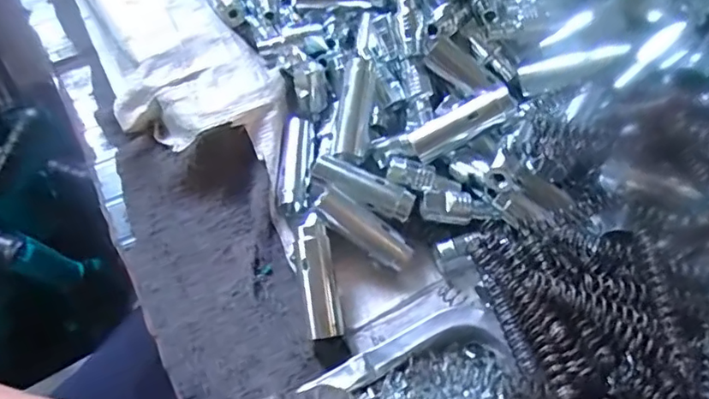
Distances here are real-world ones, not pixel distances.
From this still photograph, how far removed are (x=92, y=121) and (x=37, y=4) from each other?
16.6 centimetres

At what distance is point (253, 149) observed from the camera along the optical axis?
1.347ft

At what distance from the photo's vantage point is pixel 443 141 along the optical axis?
379mm

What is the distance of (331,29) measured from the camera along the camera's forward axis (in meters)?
0.45

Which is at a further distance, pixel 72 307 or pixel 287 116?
pixel 72 307

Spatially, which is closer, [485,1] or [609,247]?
[609,247]

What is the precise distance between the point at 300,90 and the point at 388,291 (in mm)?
165

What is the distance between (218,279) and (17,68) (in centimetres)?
65.3

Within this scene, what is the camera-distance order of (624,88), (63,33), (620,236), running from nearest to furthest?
(620,236) < (624,88) < (63,33)

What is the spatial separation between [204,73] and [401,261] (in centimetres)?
19.8

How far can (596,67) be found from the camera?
368 mm

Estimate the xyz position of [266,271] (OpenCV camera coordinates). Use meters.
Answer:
(-0.058, 0.048, 0.385)

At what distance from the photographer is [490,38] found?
0.39m

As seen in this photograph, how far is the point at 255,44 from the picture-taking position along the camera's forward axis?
45.3 cm

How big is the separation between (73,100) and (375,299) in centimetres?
29.7

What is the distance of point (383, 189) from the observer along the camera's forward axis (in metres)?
0.38

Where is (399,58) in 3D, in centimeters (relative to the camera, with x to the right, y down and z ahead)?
(3.3, -10.3, 42.3)

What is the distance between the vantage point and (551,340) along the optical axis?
323 mm

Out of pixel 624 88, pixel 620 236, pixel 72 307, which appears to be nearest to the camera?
pixel 620 236

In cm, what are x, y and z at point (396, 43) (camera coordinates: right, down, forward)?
(3.1, -11.4, 42.3)

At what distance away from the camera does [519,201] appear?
360mm

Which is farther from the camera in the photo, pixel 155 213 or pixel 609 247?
pixel 155 213

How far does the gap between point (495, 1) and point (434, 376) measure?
258 millimetres
